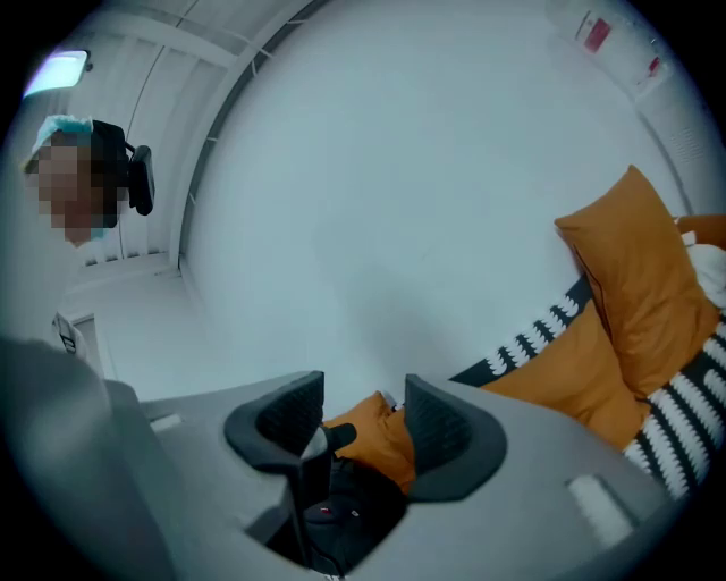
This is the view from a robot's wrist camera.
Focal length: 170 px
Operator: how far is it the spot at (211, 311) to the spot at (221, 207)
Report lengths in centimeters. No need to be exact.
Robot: 98
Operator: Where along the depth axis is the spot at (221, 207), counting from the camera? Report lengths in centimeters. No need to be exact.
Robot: 98
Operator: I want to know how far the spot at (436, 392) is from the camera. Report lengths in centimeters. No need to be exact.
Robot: 8
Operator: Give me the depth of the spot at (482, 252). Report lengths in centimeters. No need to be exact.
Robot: 44
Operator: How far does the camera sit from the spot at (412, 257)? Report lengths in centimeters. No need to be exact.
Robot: 53
